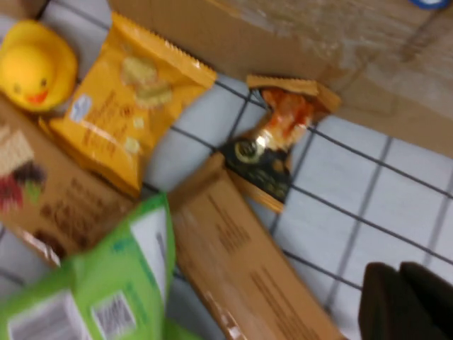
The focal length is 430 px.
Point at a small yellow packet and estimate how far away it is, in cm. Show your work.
Position in the image: (124, 99)
Edge pixels: (87, 168), (166, 41)
Size in the image = √((166 - 87)² + (168 - 41)²) = 150 px
Actual size ≈ 9.0 cm
Depth = focal length · actual size / size in the image = 430 · 9.0 / 150 = 25.8 cm
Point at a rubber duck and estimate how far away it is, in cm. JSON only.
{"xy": [35, 64], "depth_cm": 24.0}
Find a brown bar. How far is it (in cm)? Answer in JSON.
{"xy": [248, 269], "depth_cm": 24.7}
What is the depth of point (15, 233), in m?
0.24
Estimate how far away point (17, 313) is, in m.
0.19
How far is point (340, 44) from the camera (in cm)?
19.0
